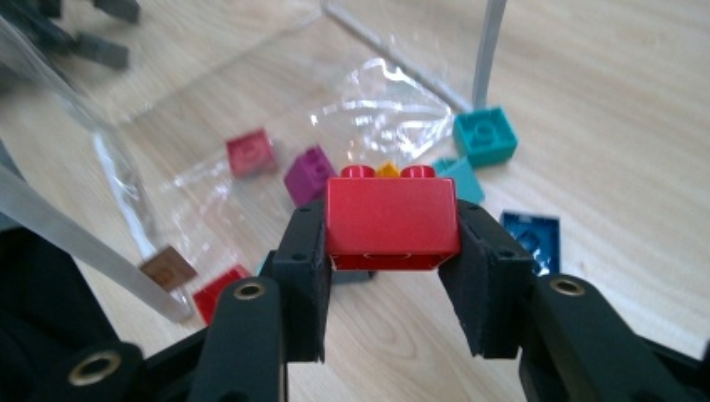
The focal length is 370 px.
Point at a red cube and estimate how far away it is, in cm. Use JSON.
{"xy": [391, 213], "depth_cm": 9.1}
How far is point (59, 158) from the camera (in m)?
0.30
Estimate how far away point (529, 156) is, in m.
0.25
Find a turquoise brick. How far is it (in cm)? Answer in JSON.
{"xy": [484, 134], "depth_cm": 24.1}
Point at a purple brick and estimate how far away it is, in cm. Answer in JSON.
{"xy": [312, 170], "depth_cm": 22.3}
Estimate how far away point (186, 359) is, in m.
0.06
